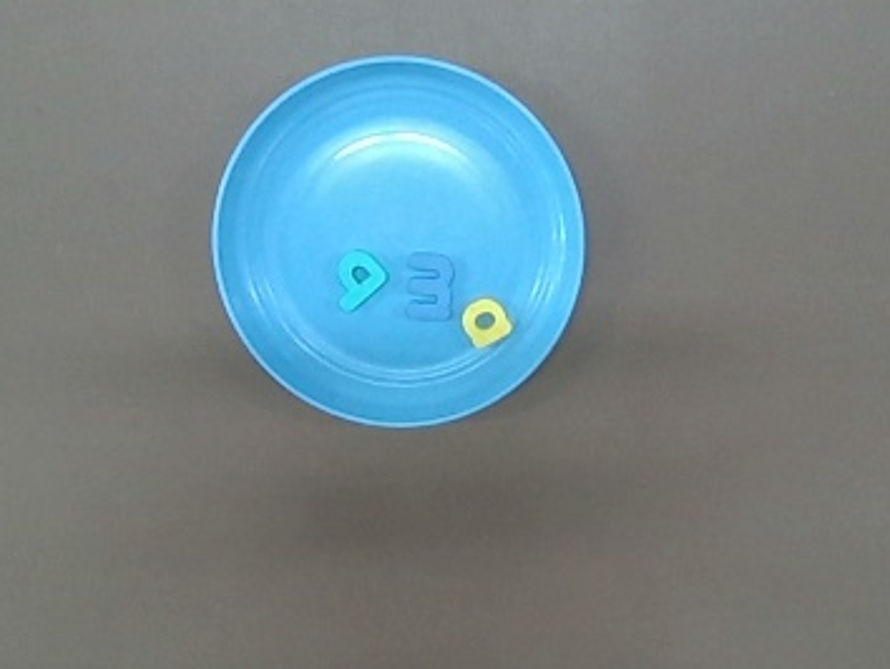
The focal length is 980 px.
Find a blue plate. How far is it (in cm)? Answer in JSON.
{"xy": [395, 204], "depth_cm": 53.2}
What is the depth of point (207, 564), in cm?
58.8
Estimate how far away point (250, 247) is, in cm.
52.6
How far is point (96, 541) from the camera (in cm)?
58.4
